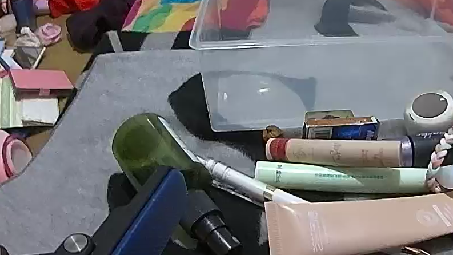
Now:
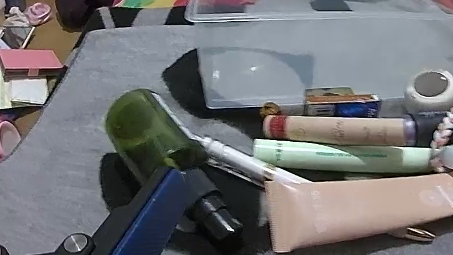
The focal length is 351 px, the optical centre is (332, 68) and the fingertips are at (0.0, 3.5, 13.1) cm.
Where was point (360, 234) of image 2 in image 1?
[356, 253]
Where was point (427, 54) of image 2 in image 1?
[429, 75]
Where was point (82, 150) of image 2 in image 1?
[91, 170]
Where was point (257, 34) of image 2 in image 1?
[261, 58]
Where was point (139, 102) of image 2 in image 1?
[145, 126]
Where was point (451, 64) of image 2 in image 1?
out of view
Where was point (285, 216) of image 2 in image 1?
[283, 235]
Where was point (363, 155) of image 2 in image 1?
[361, 177]
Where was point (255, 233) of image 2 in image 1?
[255, 251]
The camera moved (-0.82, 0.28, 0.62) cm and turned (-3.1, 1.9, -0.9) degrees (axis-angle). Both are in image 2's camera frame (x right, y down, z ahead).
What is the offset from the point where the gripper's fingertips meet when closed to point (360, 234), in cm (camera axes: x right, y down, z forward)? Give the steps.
Same point in image 1: (356, 253)
Lens distortion: large, but it mostly cancels out here
Corrected for the turn = (356, 253) rotated by (3.1, -1.9, 0.9) degrees = (341, 229)
Parallax in x = 341 - 360 = -19 px
Pixels from centre = 341 - 332 = 9 px
Depth = (focal length × move right - pixels from centre × move ahead) / parallax = (351 × (-0.82) - 9 × 0.62) / (-19) = (-287.82 - 5.58) / (-19) = -293.4 / (-19) = 15.4 cm
Right of the camera ≈ 1.3 cm
Down from the camera ≈ 7.9 cm
From the fingertips = (right, down, depth) - fingertips = (1.3, 7.9, 15.4) - (0.0, 3.5, 13.1) = (1.3, 4.4, 2.3) cm
Is that point where the fingertips would close? no
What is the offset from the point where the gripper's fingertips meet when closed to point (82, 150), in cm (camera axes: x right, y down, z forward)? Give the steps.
Same point in image 1: (91, 170)
Lens distortion: too large to triangulate
Depth ≈ 17.9 cm
Right of the camera ≈ -16.0 cm
Down from the camera ≈ 5.3 cm
From the fingertips = (right, down, depth) - fingertips = (-16.0, 5.3, 17.9) - (0.0, 3.5, 13.1) = (-16.0, 1.8, 4.8) cm
Is that point where the fingertips would close? no
